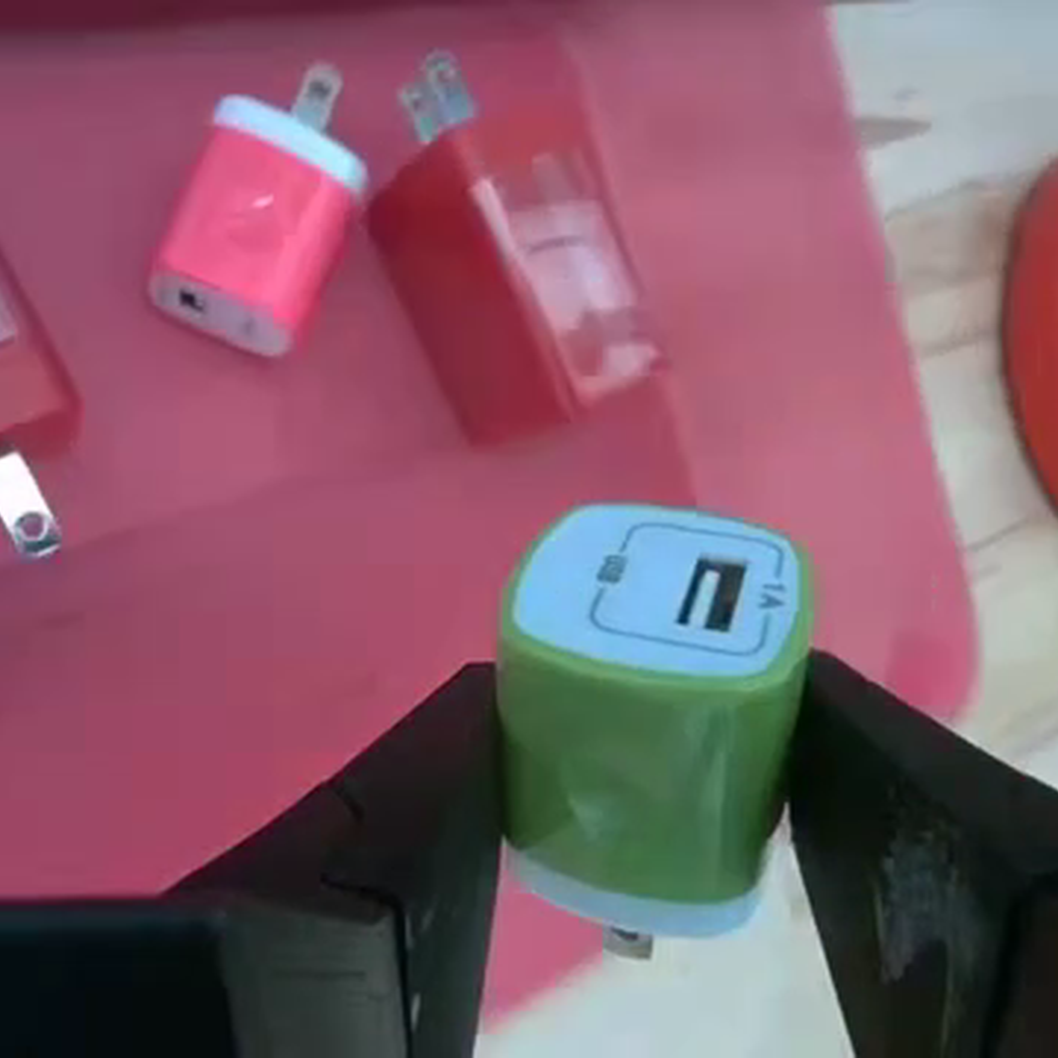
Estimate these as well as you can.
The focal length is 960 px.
The small green-and-white charger plug, length end to end? Tell me briefly.
Roughly 4.3 cm.
Tell me the width of the small green-and-white charger plug in the real world. Tell me briefly.
Around 2.7 cm across.
